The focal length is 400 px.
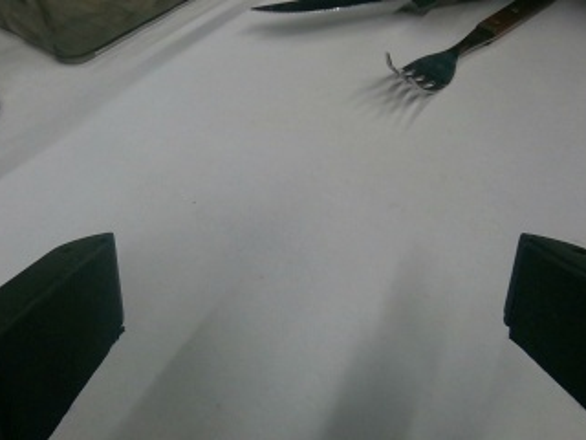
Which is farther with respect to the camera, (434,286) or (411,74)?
(411,74)

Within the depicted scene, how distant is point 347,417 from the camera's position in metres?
0.114

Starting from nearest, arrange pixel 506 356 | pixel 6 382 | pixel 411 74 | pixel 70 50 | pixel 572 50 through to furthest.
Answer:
1. pixel 6 382
2. pixel 506 356
3. pixel 70 50
4. pixel 411 74
5. pixel 572 50

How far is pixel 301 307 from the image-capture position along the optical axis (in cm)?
13.1

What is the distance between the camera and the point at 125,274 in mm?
130

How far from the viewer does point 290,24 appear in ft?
0.773

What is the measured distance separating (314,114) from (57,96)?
11.7 centimetres

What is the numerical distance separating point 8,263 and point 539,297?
14.9 cm

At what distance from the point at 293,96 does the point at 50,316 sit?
6.24 inches

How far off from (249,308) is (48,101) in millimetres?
132

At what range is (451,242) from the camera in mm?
156

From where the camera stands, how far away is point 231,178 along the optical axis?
16.0cm

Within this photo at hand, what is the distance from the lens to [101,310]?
7.8cm

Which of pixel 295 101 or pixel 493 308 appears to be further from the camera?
pixel 295 101

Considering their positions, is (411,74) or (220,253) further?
(411,74)

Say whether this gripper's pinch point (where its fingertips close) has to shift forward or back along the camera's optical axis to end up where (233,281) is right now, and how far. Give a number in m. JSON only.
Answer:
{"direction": "forward", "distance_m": 0.020}

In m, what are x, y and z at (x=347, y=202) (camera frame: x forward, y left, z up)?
(0.160, -0.021, 0.007)

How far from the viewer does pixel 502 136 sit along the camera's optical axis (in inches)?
7.83

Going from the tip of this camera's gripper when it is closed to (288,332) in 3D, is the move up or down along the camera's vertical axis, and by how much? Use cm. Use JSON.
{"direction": "down", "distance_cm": 2.8}

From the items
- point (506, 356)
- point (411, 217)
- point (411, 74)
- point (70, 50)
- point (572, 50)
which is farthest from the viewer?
point (572, 50)

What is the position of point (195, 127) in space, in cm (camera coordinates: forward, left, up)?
(17.4, 4.3, 4.1)

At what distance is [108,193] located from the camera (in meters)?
0.148

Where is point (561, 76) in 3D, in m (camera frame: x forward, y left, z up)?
(0.240, -0.158, 0.085)

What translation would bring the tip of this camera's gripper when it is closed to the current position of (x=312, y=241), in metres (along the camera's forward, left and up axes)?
(0.034, -0.002, 0.000)

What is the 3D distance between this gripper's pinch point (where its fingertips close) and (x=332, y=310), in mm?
30

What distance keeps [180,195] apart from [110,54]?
3.94 inches

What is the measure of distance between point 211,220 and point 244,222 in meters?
0.012
